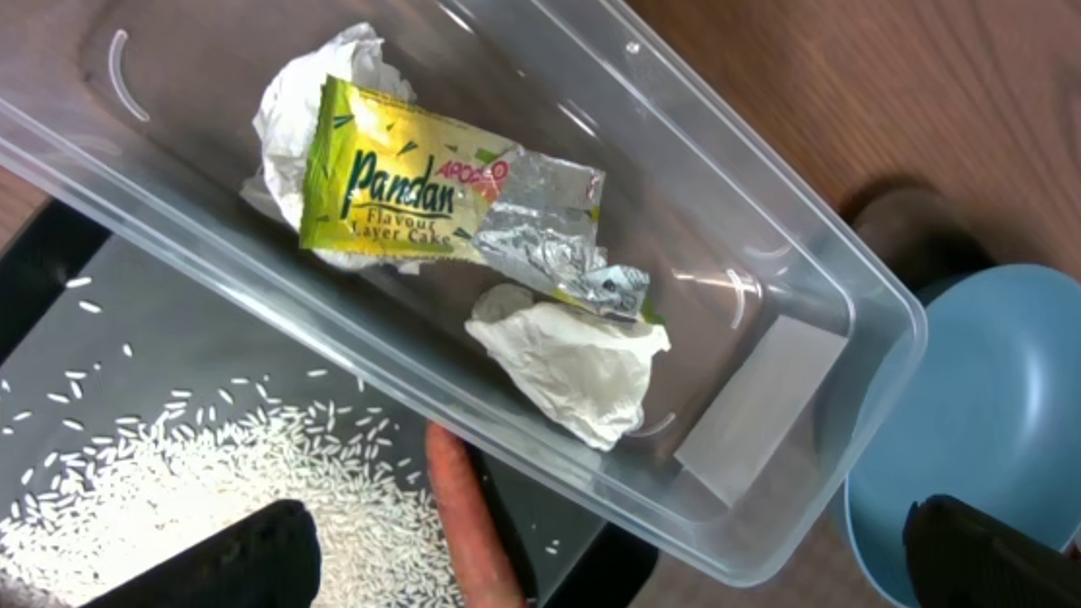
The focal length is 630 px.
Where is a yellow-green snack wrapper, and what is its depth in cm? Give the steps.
Position in the image: (406, 169)
Edges: (309, 160), (491, 201)
Apparent size = √((491 − 309)² + (201 − 160)²) = 187 px
Actual size ≈ 6.6 cm
Distance from the camera = focal length × actual size / apparent size = 630 × 6.6 / 187 = 22.2 cm
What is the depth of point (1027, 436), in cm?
40.3
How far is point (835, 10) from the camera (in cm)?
32.4
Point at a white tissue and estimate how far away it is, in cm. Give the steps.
Position in the image: (575, 356)
Edges: (466, 324), (645, 393)
Apparent size = √((645 − 466)² + (393 − 324)²) = 192 px
Actual size ≈ 8.2 cm
Distance from the camera = focal length × actual size / apparent size = 630 × 8.2 / 192 = 26.9 cm
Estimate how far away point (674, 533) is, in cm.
23.2
